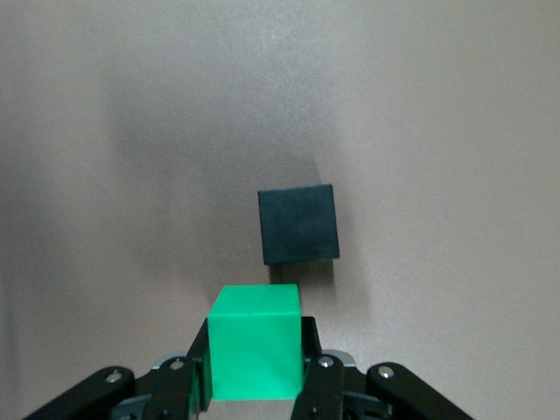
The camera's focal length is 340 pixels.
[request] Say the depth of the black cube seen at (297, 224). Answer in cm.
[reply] 15.0 centimeters.
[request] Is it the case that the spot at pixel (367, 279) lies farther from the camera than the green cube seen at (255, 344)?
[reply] Yes.
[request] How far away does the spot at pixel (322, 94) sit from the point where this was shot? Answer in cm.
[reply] 19.1 centimeters.
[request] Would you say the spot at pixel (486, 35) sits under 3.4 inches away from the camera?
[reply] No.
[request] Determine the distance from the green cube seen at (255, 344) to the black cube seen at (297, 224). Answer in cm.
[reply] 5.3 centimeters.
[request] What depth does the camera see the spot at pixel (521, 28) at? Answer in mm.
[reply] 187 millimeters.
